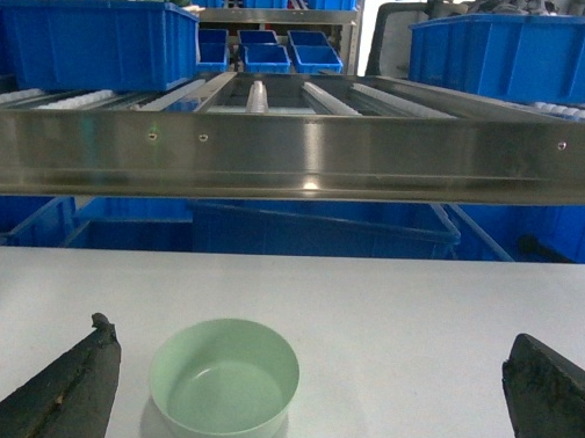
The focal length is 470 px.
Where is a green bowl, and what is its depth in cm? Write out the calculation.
Position in the image: (225, 381)
Endpoints: (169, 426), (284, 340)
Size in pixels = √((284 - 169)² + (426 - 340)²) = 144 px
True size ≈ 11.9 cm
Distance from the camera = focal length × true size / size in pixels = 470 × 11.9 / 144 = 38.8 cm
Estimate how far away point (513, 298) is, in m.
0.544
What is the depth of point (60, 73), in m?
0.954
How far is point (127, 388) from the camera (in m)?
0.403
